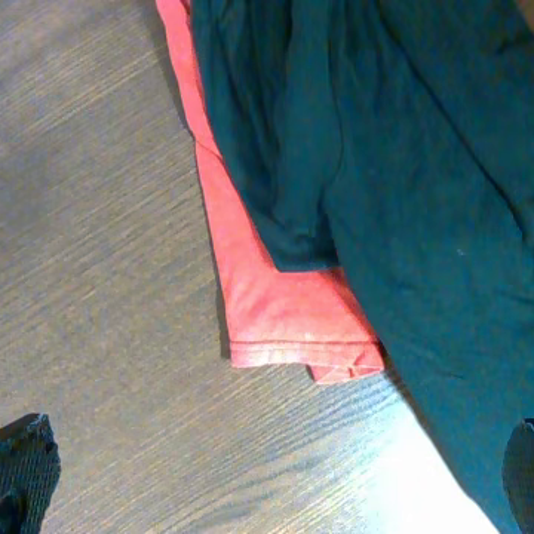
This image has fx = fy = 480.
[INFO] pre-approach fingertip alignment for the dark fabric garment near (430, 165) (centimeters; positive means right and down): [8.9, -0.6]
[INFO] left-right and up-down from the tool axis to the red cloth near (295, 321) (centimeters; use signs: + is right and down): [0.8, 8.5]
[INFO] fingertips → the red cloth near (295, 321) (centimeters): 20.5
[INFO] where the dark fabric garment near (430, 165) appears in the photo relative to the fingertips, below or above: above
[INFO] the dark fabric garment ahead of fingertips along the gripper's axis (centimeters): 21.6
